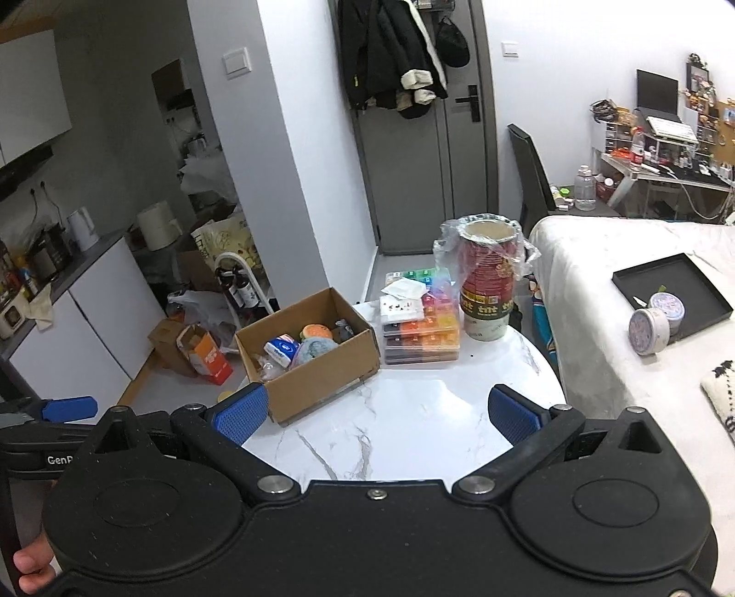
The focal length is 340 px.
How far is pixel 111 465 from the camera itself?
4.9 cm

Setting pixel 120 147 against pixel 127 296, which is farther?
pixel 120 147

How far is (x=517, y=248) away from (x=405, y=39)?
1348 millimetres

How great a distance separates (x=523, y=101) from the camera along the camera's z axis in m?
1.51

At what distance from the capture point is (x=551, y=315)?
1212 millimetres

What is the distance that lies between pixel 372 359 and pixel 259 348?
0.22m

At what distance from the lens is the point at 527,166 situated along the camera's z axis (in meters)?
1.49

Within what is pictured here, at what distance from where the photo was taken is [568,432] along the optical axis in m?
0.07

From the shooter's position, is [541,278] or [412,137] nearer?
[541,278]

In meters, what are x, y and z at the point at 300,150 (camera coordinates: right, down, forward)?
(-0.259, -0.516, 1.058)

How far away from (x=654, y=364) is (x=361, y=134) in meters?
1.80

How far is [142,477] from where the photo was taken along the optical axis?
0.05 m

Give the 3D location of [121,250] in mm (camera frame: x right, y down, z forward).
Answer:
(-1419, -297, 1497)

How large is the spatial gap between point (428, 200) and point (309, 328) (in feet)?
5.25

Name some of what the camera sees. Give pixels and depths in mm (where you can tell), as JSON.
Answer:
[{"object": "bed", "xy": [597, 352], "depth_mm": 859}, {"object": "orange plush", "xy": [316, 331]}, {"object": "round white marble table", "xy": [404, 423], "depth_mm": 494}, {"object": "open cardboard box", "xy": [322, 372], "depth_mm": 504}]

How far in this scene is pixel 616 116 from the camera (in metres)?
1.34

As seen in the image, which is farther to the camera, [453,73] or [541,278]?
[453,73]

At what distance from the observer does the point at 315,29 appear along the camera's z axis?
1.12m
